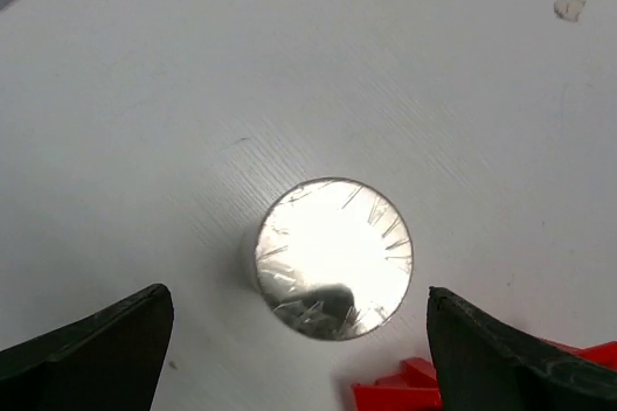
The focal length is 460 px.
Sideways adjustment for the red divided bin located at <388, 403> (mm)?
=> right: 55 mm
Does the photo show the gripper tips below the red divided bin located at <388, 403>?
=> no
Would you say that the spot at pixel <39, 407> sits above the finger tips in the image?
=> no
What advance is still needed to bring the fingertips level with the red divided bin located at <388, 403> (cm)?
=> around 3.0 cm
